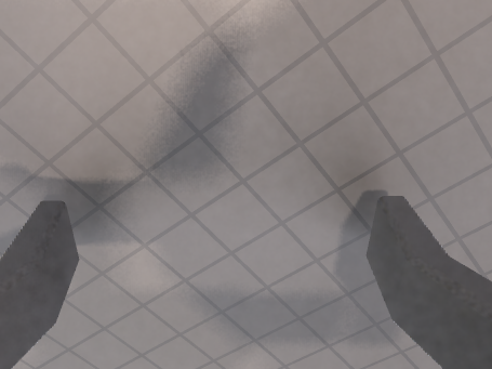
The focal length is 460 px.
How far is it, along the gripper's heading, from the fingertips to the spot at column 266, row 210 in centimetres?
0.7

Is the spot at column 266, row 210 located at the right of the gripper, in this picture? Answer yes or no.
Yes

